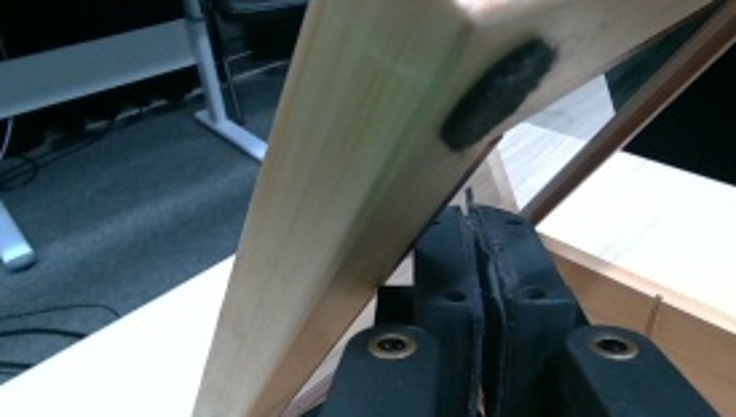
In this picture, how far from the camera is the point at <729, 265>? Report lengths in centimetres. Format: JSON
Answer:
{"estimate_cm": 40.7}
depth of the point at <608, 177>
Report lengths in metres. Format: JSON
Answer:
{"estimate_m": 0.519}
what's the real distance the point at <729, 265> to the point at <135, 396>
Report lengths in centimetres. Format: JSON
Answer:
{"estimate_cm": 41.6}
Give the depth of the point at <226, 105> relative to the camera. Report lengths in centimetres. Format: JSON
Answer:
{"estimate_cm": 227.4}
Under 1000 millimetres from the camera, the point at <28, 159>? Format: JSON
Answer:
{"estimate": false}
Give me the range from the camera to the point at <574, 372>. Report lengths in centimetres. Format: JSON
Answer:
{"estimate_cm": 6.7}
